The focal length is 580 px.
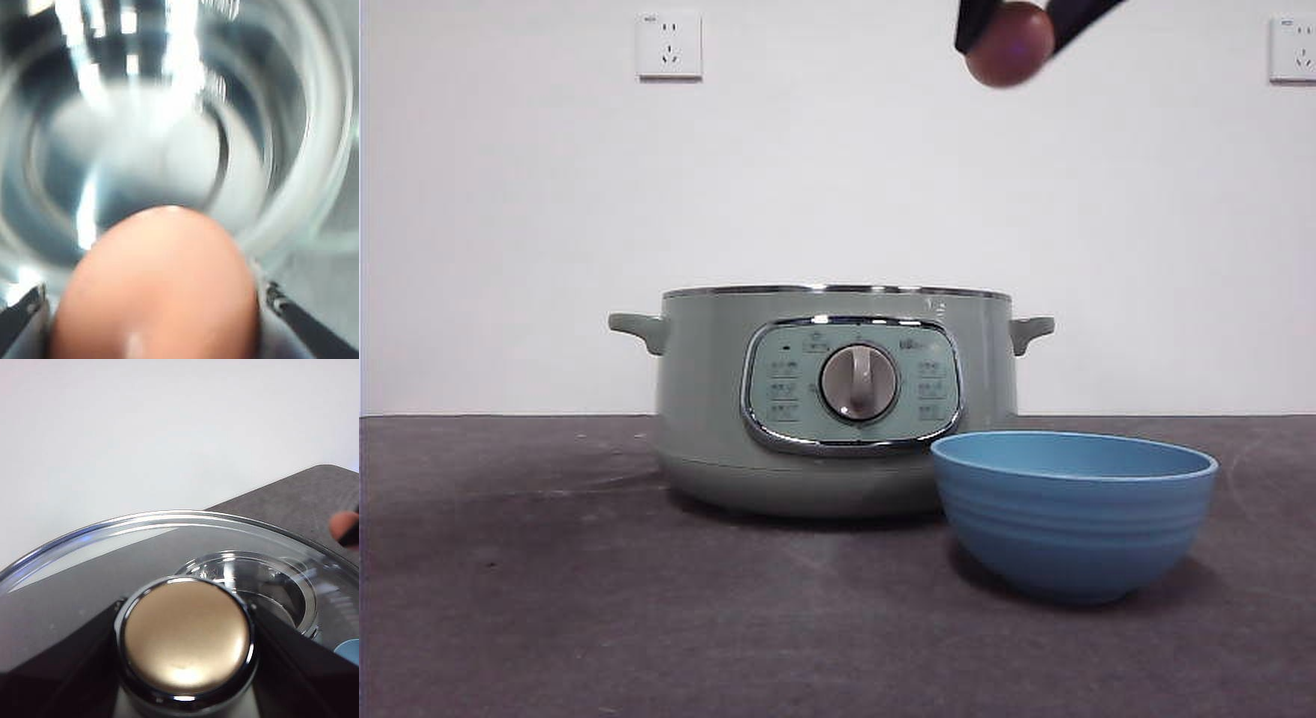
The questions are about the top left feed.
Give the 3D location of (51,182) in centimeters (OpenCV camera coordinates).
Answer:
(-8.7, 0.2, 38.9)

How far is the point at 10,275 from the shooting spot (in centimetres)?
25.7

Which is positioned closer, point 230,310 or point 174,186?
point 230,310

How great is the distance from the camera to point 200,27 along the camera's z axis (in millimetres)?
358

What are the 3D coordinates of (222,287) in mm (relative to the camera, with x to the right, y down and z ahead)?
(8, 22, 115)

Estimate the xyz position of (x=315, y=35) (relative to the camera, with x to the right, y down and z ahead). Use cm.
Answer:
(7.1, -7.6, 30.8)

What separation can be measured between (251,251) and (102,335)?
165 millimetres

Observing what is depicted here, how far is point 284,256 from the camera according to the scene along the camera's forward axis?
278 mm

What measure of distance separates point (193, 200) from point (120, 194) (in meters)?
0.049

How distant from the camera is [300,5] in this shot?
0.312m

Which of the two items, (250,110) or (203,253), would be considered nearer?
(203,253)

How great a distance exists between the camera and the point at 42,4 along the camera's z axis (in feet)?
1.124

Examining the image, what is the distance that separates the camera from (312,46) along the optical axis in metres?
0.308

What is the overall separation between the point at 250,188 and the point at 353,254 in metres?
0.086

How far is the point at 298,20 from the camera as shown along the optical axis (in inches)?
12.34

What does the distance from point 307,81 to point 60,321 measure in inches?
9.04

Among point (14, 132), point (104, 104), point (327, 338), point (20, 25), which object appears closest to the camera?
point (327, 338)

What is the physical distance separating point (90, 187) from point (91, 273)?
0.915ft

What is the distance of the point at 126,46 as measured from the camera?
383 mm

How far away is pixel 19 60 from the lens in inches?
14.03

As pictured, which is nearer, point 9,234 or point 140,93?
point 9,234

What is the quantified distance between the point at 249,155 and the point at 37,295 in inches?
11.32

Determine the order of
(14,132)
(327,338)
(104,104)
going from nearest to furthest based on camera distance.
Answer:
(327,338) → (14,132) → (104,104)
